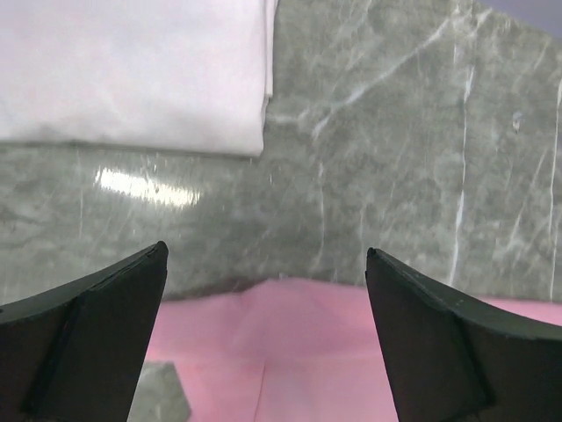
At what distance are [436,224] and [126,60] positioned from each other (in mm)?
262

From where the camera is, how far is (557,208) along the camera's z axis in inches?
12.52

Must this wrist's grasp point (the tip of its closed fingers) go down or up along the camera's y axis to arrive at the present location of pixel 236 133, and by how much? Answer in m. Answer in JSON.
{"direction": "up", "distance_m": 0.071}

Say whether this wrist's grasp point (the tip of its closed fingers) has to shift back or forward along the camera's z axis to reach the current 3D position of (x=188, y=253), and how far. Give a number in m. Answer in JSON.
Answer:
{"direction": "forward", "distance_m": 0.098}

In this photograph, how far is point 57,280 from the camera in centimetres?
22.9

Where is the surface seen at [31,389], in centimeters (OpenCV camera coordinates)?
(-5.1, 3.6, 6.9)

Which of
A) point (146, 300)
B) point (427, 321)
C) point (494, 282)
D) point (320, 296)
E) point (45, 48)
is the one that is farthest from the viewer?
point (494, 282)

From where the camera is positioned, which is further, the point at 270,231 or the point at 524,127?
the point at 524,127

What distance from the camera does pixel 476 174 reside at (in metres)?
0.299

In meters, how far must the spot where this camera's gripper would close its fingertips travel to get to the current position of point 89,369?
0.078

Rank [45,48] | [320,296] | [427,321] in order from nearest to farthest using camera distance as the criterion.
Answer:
1. [427,321]
2. [45,48]
3. [320,296]

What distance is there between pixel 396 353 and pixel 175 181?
0.188 metres

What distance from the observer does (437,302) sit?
0.087 meters

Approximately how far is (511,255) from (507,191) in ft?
0.190

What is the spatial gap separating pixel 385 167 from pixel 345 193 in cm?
4.1

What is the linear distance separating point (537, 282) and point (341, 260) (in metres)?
0.196

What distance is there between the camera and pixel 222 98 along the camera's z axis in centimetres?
22.5

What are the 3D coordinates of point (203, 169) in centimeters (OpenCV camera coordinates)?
(-5.5, -3.2, 24.9)

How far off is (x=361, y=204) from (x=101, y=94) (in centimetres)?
19.8

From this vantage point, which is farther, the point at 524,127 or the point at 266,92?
the point at 524,127

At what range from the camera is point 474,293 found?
0.299m

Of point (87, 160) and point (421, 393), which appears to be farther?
point (87, 160)

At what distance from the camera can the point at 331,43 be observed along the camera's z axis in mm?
270

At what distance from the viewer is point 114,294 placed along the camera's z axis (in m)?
0.102

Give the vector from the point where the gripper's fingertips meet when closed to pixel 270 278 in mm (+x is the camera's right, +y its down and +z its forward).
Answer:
(-1, 31, 111)

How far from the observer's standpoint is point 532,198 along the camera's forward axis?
31.2 centimetres

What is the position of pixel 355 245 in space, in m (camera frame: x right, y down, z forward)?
(0.060, 0.026, 0.274)
